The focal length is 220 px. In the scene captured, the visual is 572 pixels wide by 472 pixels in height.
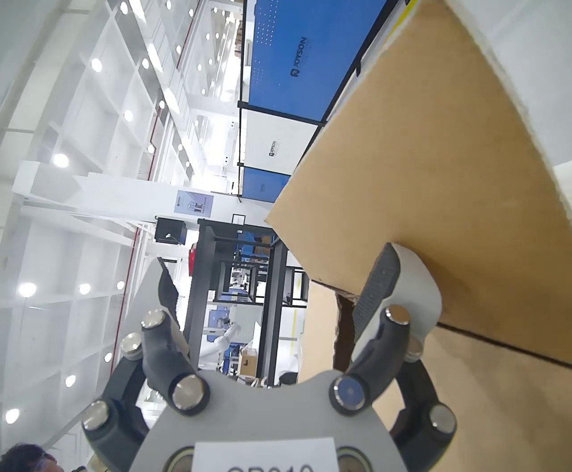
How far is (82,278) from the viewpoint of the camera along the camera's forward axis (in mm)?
4125

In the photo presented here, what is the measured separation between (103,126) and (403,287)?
5.674 meters

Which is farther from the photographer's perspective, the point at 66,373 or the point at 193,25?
the point at 193,25

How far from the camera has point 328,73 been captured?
80.02 inches

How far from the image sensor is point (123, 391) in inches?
2.88

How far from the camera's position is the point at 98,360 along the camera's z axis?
4.602 meters

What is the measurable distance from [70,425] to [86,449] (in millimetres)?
731

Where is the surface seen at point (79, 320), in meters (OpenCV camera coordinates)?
(-3.891, 1.534, 4.122)

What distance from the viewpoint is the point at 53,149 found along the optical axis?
3095mm

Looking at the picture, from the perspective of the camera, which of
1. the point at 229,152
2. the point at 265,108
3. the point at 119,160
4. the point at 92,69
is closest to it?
the point at 265,108

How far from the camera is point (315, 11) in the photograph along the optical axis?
1497mm

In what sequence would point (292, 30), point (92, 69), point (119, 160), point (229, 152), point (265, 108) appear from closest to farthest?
point (292, 30) → point (265, 108) → point (92, 69) → point (119, 160) → point (229, 152)

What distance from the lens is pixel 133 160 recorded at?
480.4cm

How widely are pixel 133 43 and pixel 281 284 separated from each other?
19.269 feet

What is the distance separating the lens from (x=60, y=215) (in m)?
3.532

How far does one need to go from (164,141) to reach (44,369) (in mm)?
5015

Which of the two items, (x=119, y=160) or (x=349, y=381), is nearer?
(x=349, y=381)

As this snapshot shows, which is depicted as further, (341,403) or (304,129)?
(304,129)

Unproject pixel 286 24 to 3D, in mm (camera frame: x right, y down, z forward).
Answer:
(61, -1752, 1609)

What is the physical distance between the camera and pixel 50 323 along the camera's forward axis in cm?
349.4

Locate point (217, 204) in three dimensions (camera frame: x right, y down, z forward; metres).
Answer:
(-1.126, -0.627, 3.906)

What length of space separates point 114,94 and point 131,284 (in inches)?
159.62
